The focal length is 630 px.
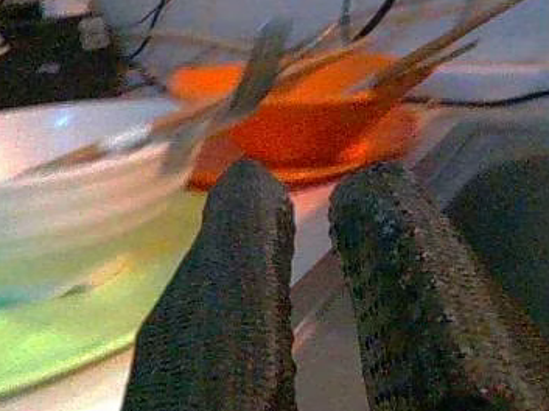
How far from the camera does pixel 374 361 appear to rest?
0.079 m

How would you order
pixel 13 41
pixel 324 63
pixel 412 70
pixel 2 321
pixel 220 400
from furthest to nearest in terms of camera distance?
1. pixel 13 41
2. pixel 324 63
3. pixel 412 70
4. pixel 2 321
5. pixel 220 400

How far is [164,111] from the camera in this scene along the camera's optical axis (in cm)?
31.4

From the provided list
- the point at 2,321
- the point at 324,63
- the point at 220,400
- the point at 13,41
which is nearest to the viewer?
the point at 220,400

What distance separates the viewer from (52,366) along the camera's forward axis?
0.205 metres

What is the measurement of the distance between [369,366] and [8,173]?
286mm

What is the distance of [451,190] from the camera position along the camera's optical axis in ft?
1.245

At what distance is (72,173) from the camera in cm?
21.8

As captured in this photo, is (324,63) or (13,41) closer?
(324,63)

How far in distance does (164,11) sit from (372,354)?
655mm

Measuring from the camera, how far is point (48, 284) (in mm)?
247

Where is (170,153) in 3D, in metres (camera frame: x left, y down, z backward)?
(0.041, -0.021, -0.247)

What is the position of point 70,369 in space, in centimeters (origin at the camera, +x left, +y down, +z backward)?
(6.6, 5.3, -20.7)

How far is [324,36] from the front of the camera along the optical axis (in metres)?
0.577

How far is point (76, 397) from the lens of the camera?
204 mm

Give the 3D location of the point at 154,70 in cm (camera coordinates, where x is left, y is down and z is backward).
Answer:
(13.6, -15.4, -70.1)

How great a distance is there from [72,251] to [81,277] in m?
0.019

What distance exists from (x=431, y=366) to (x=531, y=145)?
413mm

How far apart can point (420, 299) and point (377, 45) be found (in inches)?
20.87

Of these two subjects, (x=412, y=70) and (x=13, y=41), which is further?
(x=13, y=41)

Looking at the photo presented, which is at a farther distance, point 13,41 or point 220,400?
point 13,41

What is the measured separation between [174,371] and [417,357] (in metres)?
0.025

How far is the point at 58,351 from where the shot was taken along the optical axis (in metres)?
0.216
